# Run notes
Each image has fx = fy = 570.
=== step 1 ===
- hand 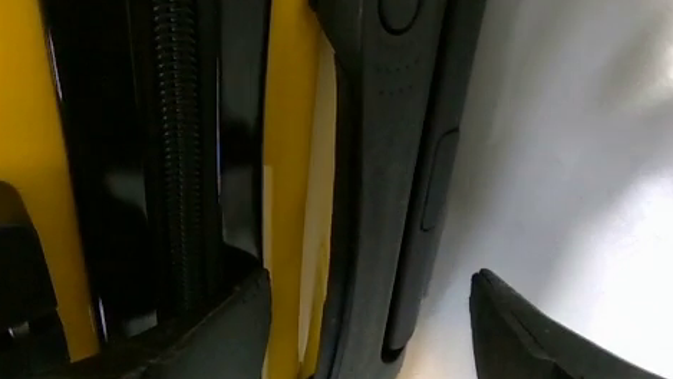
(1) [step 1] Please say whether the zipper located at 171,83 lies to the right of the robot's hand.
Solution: no
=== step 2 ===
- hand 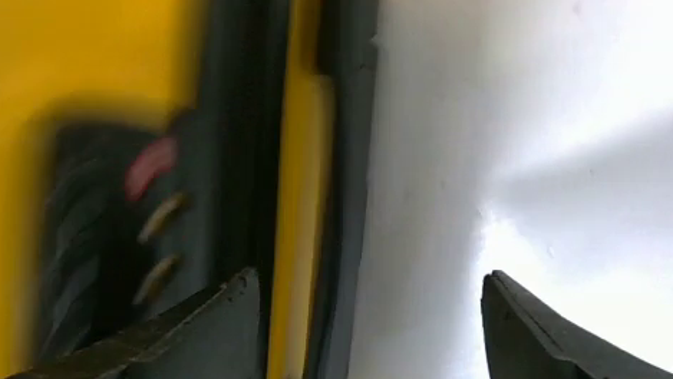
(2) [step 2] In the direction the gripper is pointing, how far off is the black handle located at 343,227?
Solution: about 4.5 cm
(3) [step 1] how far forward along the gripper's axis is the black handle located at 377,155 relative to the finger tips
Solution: about 2.4 cm
